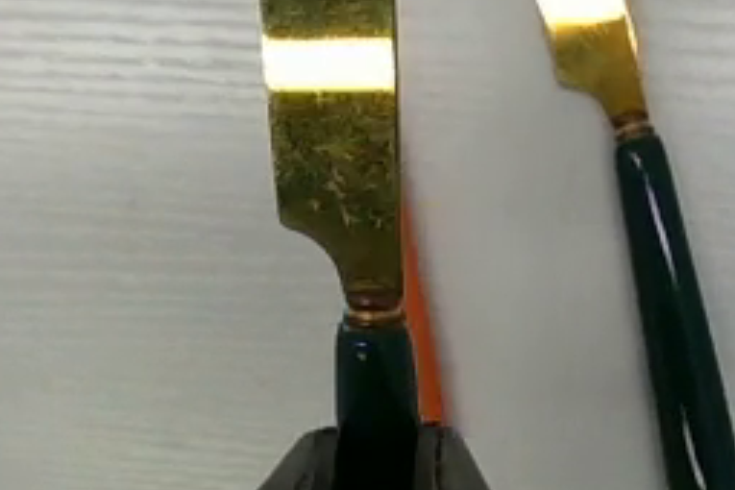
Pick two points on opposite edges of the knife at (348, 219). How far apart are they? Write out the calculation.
Physical size ≈ 1.4 cm
Edge pixels: (283, 222), (398, 217)
Apparent size = √((398 − 283)² + (222 − 217)²) = 115 px
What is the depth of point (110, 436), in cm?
24.1
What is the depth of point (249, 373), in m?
0.235
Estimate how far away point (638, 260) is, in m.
0.217
